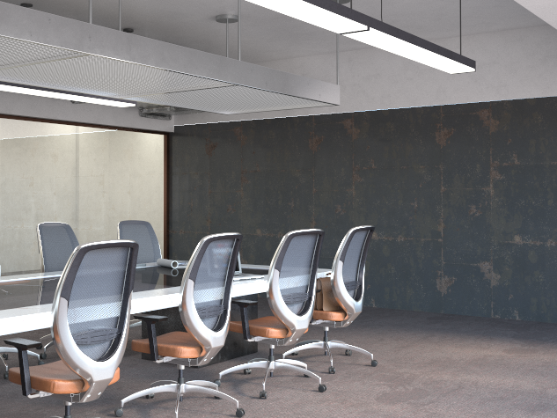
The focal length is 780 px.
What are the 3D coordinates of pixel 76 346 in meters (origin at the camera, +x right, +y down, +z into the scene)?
(-1.00, 0.68, 3.83)

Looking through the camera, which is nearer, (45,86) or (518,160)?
(45,86)

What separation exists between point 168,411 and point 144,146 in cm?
708

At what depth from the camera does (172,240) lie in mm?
12035

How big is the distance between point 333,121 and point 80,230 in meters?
3.75

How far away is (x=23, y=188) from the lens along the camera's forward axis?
31.9 feet

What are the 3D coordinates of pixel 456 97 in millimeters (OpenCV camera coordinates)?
(2142, -1354, 9585)

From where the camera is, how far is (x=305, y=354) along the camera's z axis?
7.02 m

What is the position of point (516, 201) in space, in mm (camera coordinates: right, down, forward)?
(2725, -95, 9214)

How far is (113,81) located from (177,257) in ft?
20.2

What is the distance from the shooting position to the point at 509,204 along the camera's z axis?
30.4 feet

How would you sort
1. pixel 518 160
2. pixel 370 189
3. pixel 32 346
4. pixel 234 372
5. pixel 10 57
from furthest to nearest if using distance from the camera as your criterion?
pixel 370 189 → pixel 518 160 → pixel 234 372 → pixel 10 57 → pixel 32 346

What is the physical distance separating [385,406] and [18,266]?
5963 mm

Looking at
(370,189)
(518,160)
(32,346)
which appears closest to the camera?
(32,346)

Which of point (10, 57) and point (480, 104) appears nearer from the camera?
point (10, 57)

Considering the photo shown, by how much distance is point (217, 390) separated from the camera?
5.37 metres

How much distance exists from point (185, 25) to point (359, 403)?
5048mm

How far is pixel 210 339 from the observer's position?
483 centimetres

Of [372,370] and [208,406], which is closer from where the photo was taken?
[208,406]

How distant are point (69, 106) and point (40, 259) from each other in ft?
12.6

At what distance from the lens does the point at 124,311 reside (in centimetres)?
411

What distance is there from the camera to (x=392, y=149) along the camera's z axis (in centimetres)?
1004

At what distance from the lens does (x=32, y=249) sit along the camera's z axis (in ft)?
32.3
